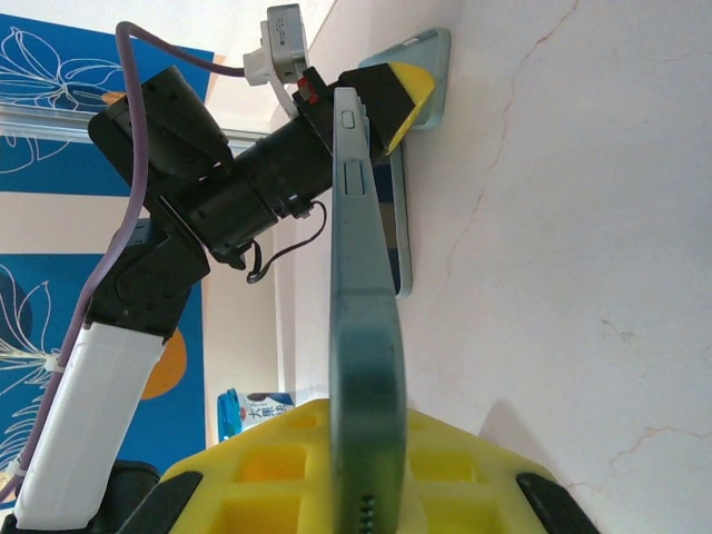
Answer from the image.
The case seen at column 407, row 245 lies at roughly 15.0 inches from the camera.
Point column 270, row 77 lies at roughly 12.3 inches from the camera.
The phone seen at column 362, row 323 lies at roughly 2.2 inches from the camera.
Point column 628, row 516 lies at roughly 8.0 inches from the camera.
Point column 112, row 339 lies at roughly 11.6 inches from the camera.
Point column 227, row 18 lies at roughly 22.1 inches from the camera.
